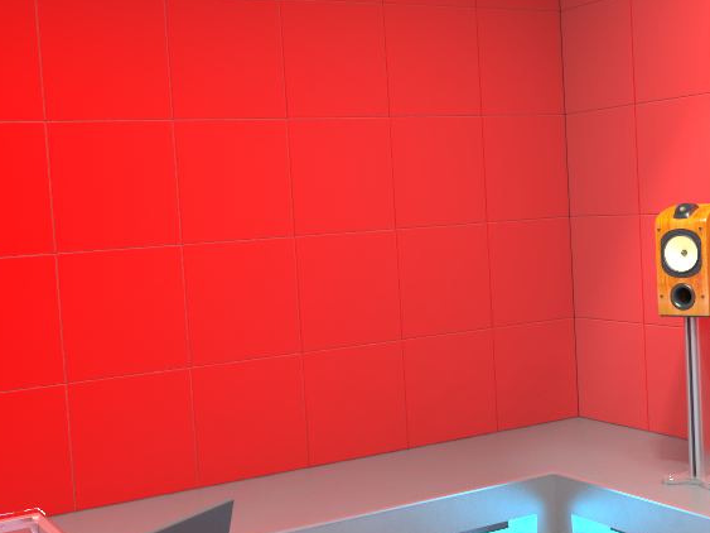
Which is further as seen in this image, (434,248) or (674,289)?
(434,248)

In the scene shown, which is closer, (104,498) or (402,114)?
(104,498)

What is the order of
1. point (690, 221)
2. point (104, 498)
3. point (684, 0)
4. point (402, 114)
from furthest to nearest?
point (402, 114) → point (684, 0) → point (104, 498) → point (690, 221)

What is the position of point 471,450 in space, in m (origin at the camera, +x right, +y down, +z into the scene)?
(0.52, 0.82, 4.97)

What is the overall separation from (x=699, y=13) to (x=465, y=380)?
1.93 m

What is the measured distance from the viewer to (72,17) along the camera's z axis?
4328 mm

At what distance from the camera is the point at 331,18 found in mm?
4844

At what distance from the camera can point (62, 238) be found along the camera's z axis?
4326 mm

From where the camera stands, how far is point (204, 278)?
460 centimetres

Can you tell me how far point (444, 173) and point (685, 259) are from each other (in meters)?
1.38

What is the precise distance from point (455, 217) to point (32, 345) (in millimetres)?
1975

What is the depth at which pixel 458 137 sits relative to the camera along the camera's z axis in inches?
203

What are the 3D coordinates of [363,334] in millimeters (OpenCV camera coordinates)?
(40, 299, 4956)

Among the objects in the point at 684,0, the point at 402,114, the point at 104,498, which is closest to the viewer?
the point at 104,498

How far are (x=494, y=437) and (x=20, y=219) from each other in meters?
2.34

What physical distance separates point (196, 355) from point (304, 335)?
492 mm

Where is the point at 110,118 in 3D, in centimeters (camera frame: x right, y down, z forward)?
(-95, -58, 440)

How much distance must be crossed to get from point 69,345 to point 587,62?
2.71 meters

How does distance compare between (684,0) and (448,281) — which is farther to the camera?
(448,281)

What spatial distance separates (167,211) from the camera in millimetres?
4519

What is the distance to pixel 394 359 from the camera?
16.5ft

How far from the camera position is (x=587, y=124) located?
5320 millimetres

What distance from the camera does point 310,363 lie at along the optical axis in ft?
15.9
